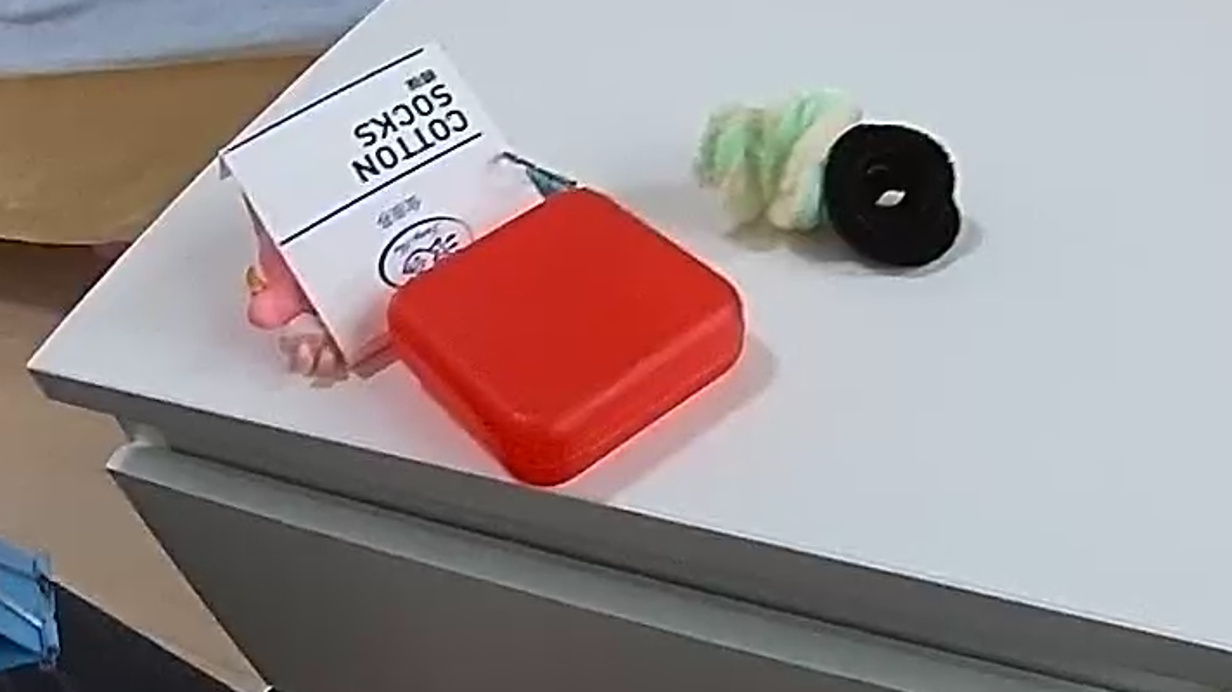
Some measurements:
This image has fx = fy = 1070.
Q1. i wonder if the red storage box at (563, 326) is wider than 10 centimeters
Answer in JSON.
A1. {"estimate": false}

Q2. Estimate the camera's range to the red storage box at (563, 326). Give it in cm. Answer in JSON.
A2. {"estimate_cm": 22.4}

